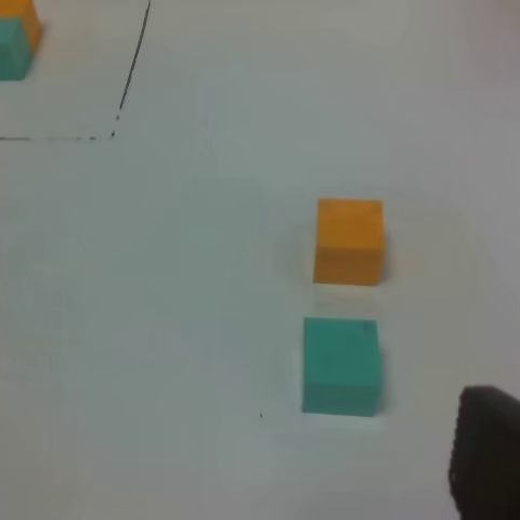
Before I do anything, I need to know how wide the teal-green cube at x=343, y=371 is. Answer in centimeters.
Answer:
roughly 4.1 cm
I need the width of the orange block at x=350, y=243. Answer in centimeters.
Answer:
roughly 4.0 cm
